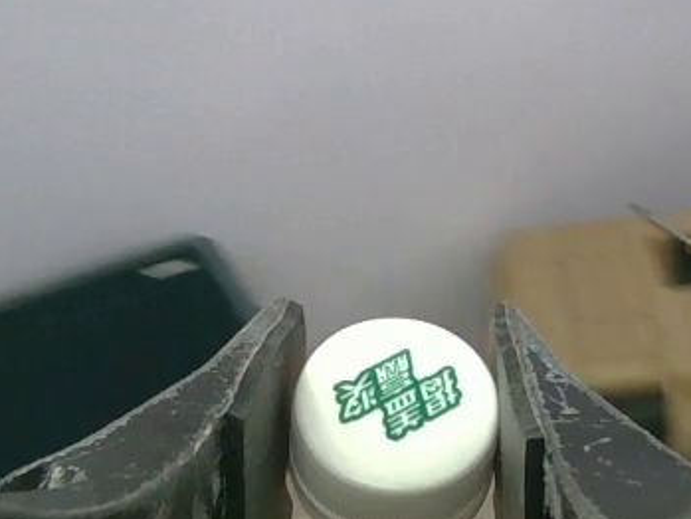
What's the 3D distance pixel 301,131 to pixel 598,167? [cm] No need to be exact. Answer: 32
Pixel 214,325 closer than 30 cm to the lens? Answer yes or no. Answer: no
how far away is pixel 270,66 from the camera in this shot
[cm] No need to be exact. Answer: 61
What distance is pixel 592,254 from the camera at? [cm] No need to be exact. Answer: 71
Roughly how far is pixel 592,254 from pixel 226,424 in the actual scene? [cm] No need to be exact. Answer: 66
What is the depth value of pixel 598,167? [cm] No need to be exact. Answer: 80
